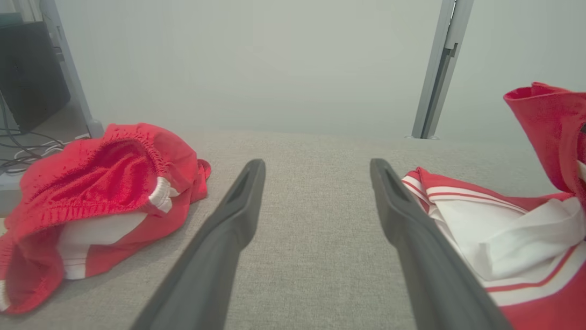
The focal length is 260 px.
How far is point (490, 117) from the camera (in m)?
0.736
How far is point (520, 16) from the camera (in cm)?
61.4
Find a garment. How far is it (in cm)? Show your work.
Pixel: (110, 191)
Edge pixels: (49, 157), (109, 268)
Size in pixels = √((109 − 49)² + (268 − 157)²) = 126 px
True size ≈ 10.5 cm
Depth = focal length × true size / size in pixels = 260 × 10.5 / 126 = 21.7 cm
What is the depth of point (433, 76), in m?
0.688
